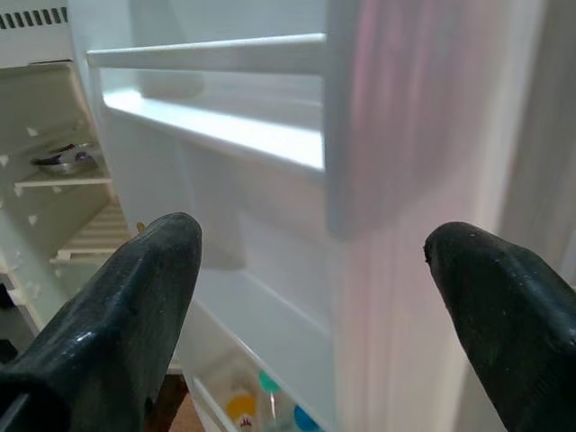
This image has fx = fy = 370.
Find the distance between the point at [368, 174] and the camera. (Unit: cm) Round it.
14
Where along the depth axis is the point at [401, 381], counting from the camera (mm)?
210
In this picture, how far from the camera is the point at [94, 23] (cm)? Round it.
36
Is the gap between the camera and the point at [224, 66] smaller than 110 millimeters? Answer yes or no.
no
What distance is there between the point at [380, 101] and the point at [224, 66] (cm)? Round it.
10
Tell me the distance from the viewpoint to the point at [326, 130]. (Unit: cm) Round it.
14
